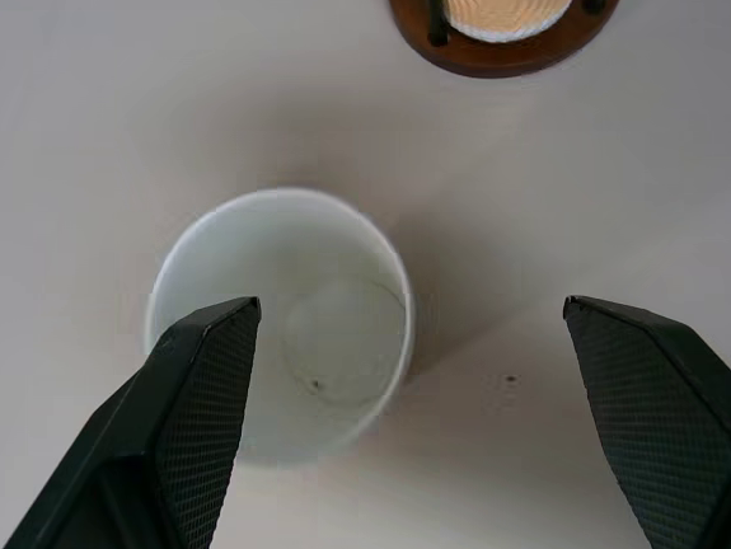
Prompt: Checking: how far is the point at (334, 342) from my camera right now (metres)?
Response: 0.209

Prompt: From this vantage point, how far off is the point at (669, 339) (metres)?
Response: 0.074

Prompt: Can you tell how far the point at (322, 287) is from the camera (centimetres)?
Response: 21.2

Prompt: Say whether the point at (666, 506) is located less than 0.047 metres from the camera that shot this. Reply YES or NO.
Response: NO

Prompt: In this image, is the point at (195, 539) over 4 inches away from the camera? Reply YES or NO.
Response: NO

